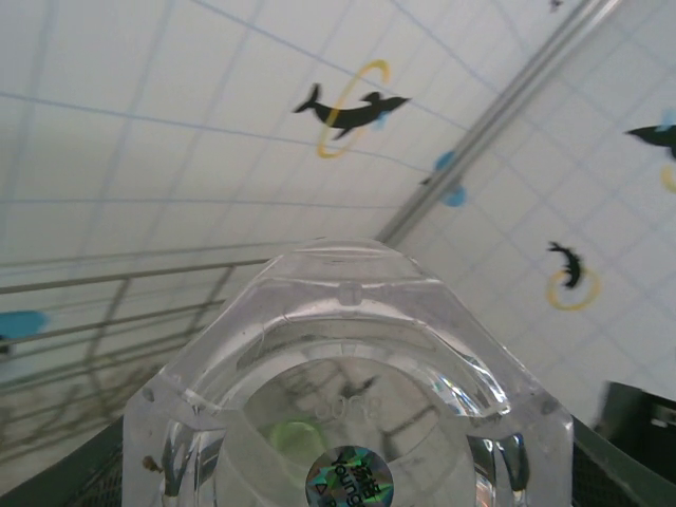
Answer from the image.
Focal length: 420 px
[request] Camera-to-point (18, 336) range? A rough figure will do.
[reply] 396 millimeters
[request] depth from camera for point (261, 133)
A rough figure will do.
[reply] 400 millimeters
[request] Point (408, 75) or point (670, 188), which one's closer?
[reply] point (408, 75)
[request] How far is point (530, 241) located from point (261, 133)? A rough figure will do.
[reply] 520 millimeters
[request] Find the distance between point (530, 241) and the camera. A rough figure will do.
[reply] 710 millimeters
